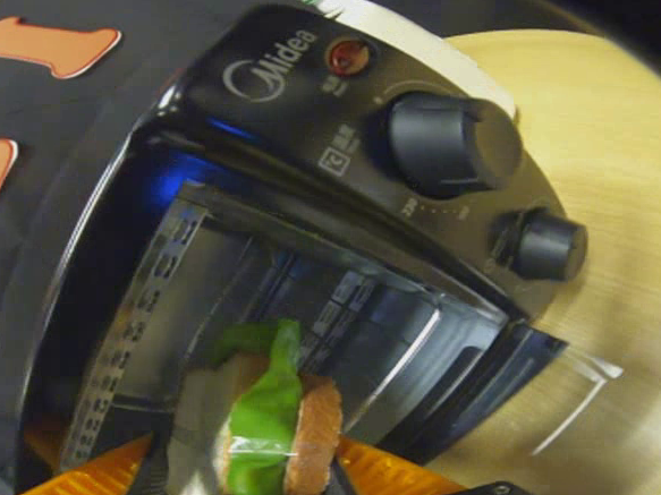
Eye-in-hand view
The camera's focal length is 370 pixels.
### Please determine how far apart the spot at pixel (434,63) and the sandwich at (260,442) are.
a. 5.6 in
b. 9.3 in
b

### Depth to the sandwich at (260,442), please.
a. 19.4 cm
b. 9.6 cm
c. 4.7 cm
b

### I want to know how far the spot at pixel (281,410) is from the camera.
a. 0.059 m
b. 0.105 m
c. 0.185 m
b

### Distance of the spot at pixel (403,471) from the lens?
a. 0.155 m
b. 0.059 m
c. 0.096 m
c

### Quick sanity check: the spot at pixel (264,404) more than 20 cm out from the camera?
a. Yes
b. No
b

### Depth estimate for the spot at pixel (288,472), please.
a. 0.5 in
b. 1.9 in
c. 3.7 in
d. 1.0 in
c

